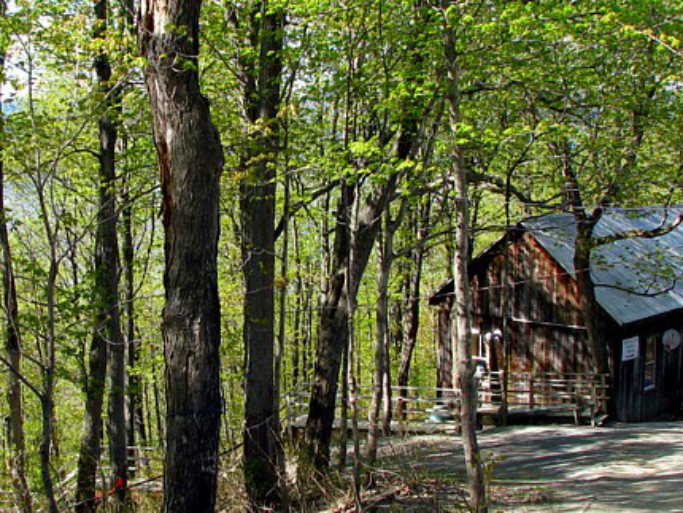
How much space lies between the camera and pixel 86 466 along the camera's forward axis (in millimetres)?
15180

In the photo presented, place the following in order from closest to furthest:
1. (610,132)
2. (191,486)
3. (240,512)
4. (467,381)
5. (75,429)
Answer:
(191,486)
(467,381)
(240,512)
(610,132)
(75,429)

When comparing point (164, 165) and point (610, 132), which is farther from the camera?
point (610, 132)

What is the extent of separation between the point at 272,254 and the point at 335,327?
7.40 feet

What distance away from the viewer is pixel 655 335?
84.1 feet

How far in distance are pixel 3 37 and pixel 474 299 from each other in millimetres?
18715

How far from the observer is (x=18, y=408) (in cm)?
861

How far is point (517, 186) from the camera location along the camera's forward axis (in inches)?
874

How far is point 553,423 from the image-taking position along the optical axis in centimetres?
2464

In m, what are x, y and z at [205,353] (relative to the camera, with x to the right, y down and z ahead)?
(-1.09, 0.77, 7.12)

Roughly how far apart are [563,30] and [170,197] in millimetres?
7997

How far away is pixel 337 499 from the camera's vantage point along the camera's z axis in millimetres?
13179

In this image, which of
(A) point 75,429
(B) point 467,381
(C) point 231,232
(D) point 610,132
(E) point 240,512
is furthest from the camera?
(A) point 75,429

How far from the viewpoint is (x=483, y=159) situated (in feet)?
58.7

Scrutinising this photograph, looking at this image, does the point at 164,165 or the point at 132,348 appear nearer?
the point at 164,165

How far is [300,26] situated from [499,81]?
3.93 meters

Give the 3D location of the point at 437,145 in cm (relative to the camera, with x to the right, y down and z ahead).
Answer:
(148, -174, 1419)

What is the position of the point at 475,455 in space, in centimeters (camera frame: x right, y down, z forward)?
(151, 226, 1045)

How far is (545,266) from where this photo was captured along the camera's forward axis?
83.7ft

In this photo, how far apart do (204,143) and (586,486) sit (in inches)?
430

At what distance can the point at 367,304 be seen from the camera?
29.3 meters

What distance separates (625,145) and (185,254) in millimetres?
13811

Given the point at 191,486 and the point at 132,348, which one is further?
the point at 132,348
